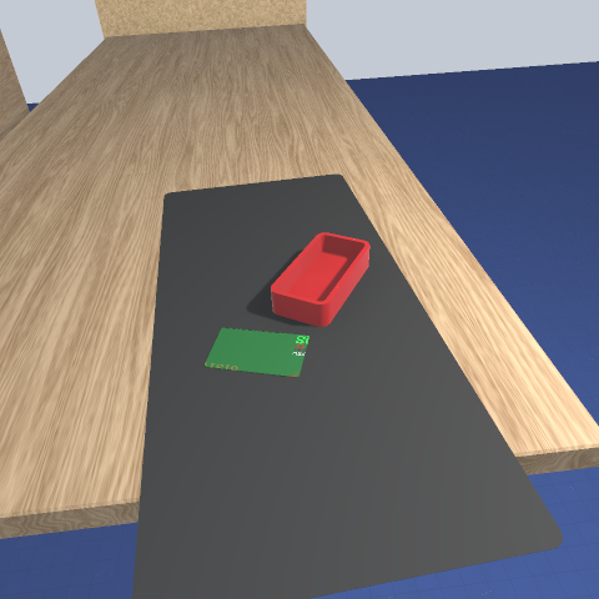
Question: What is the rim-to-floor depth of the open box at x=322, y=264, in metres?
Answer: Roughly 0.022 metres.

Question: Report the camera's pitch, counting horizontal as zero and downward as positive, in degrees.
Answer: Roughly 37 degrees.

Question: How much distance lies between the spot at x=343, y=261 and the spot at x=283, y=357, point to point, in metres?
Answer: Roughly 0.160 metres.

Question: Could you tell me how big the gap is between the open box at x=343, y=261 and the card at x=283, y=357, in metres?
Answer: Roughly 0.017 metres.

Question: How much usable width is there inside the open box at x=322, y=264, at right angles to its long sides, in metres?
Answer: Roughly 0.053 metres.

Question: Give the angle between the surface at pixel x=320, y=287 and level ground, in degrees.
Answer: Roughly 0 degrees.

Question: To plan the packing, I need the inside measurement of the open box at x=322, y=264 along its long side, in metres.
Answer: Roughly 0.114 metres.

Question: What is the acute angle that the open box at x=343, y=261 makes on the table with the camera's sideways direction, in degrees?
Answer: Roughly 64 degrees.

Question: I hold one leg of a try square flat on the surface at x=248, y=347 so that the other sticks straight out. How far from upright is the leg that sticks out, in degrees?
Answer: Roughly 0 degrees.

